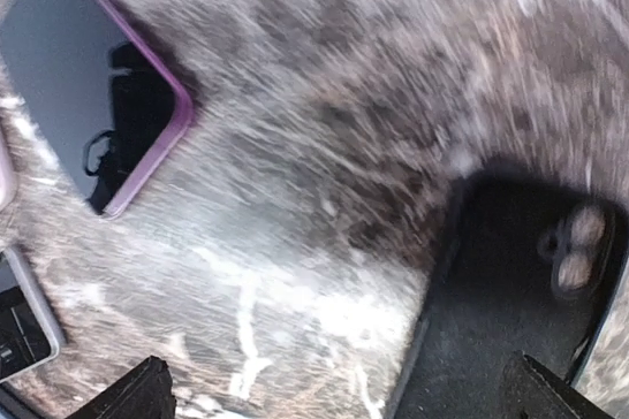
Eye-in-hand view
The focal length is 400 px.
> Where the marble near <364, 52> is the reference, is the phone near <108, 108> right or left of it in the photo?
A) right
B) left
B)
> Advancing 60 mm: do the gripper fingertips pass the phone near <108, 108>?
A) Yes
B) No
B)
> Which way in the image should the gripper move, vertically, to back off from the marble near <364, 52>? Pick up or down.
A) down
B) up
A)
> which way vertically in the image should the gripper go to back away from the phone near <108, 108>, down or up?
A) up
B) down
B)
